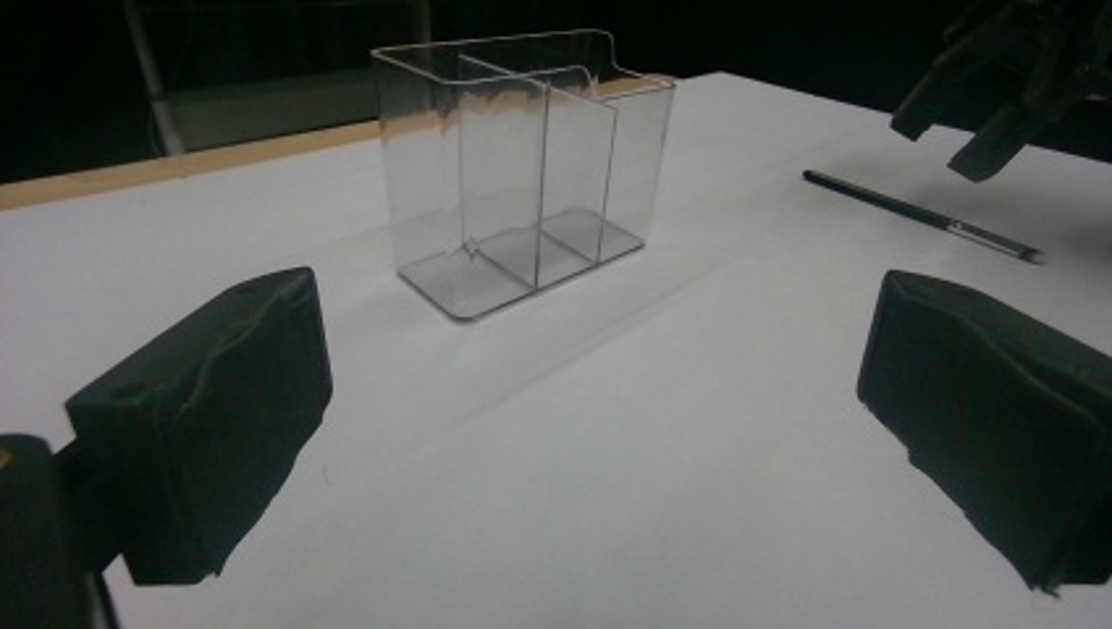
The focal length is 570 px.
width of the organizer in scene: 13.1 cm
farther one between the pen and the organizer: The pen
